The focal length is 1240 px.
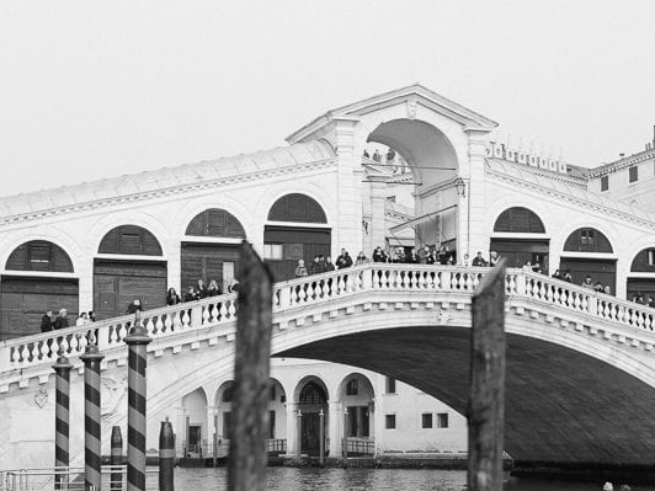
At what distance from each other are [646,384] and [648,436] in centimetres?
304

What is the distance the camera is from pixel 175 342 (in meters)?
18.5

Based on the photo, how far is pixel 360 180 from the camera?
24439 millimetres

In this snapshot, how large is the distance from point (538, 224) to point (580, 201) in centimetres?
107

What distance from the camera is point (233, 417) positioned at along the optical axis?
10.5ft

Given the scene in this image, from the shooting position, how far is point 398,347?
23145mm

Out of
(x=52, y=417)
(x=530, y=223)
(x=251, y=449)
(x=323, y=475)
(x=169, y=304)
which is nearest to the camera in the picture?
(x=251, y=449)

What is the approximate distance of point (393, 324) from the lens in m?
20.3

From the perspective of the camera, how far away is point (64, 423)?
46.6 feet

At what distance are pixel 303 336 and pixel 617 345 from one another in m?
5.63

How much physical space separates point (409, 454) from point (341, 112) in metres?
17.0

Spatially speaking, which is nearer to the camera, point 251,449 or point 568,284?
point 251,449

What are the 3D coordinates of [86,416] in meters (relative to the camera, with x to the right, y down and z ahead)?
(-2.24, 1.60, 11.80)

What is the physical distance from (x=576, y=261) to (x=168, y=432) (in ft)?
49.9

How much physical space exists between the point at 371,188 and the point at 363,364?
814cm

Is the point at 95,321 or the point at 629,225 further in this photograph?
the point at 629,225

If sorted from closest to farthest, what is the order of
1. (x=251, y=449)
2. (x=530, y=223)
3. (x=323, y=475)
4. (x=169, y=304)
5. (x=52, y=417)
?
(x=251, y=449)
(x=52, y=417)
(x=169, y=304)
(x=530, y=223)
(x=323, y=475)

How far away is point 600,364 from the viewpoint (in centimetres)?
2161

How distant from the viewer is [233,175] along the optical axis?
2358 cm

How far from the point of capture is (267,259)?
2346 cm

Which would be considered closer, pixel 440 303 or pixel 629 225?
pixel 440 303

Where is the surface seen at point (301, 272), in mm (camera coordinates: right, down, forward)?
(-430, 452, 20696)

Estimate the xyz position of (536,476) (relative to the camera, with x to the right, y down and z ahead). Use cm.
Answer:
(499, 555, 2929)
